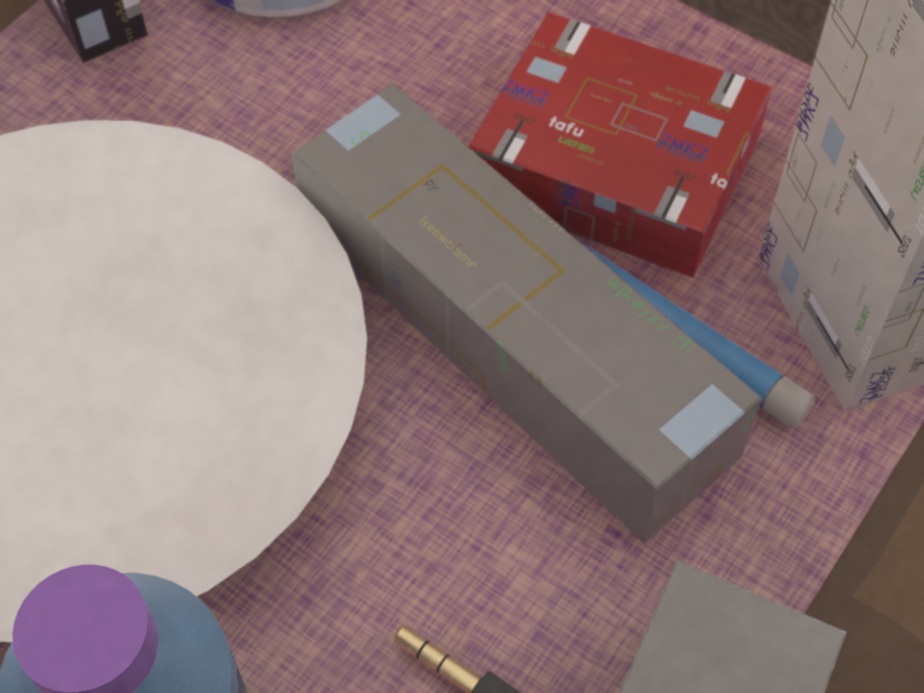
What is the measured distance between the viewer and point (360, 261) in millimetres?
516

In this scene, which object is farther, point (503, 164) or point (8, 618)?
point (503, 164)

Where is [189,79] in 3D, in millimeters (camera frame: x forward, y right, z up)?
(575, -105, 103)

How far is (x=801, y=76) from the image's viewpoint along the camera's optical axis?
0.57 m

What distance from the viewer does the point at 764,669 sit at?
15.73 inches

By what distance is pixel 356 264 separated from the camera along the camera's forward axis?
522 mm

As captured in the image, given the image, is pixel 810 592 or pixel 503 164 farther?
pixel 503 164

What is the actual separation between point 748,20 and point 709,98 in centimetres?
35.5

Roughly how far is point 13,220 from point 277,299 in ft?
0.34

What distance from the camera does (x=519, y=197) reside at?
49.4 cm

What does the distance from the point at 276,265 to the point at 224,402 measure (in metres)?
0.05

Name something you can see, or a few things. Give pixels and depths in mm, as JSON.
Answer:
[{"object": "plug", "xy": [449, 664], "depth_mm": 443}]

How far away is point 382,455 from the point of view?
49.0cm

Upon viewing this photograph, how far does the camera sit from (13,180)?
1.738 feet

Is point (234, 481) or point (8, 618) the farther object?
point (234, 481)

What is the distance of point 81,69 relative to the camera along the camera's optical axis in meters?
0.58

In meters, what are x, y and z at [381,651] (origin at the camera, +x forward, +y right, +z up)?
(0.455, -0.025, -0.093)

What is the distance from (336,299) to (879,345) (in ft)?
0.58
